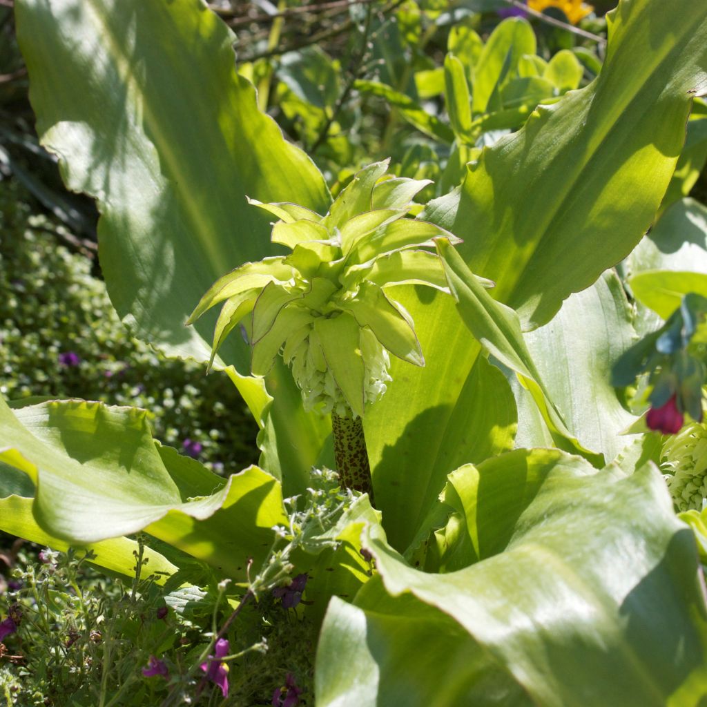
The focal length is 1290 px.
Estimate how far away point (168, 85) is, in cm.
86.4
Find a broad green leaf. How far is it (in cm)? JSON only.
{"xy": [433, 422], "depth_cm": 80.6}
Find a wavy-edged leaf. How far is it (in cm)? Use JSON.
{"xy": [505, 343], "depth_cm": 68.0}
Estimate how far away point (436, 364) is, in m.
0.801
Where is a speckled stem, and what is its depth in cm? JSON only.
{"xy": [351, 453], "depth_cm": 76.3}
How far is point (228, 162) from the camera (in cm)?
86.5
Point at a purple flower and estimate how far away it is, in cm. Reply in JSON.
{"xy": [218, 667], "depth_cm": 65.5}
